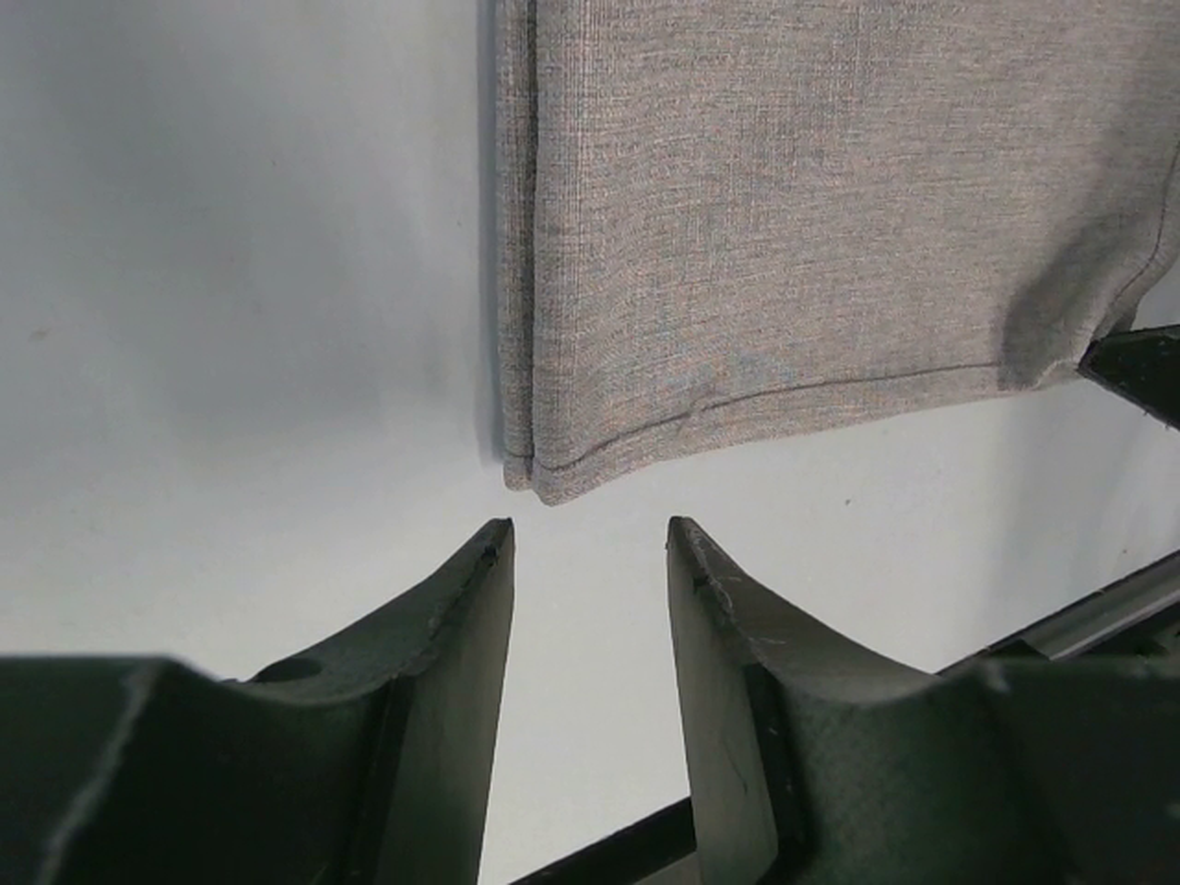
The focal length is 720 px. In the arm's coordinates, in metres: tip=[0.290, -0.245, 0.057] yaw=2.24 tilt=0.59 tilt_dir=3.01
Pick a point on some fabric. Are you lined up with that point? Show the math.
Fabric: at (797, 216)
Where the gripper would land: (523, 434)
Offset right in the image ≈ 0.081 m
Offset up in the image ≈ 0.047 m
Image right, in the arm's axes = (cos(yaw), sin(yaw)) = (cos(2.24), sin(2.24)) = (-0.620, 0.784)
Image up, in the arm's axes = (-sin(yaw), cos(yaw)) = (-0.784, -0.620)
Move = offset right × image right + offset up × image up = 0.081 × (-0.620, 0.784) + 0.047 × (-0.784, -0.620) = (-0.087, 0.034) m
New position = tip + move = (0.290, -0.245) + (-0.087, 0.034) = (0.203, -0.211) m
Length of the move = √((-0.087)² + 0.034²) = 0.093 m
Lined up (within 0.02 m)? 0.093 ≥ 0.02, so no
